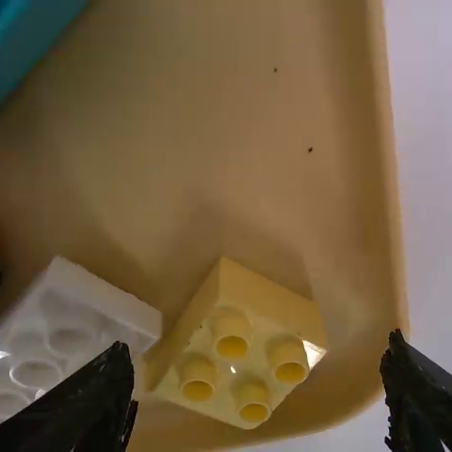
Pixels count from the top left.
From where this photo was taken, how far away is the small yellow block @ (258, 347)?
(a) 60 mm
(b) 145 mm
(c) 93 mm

(c)

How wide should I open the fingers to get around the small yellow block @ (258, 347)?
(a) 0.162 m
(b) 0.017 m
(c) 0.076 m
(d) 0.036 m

(d)

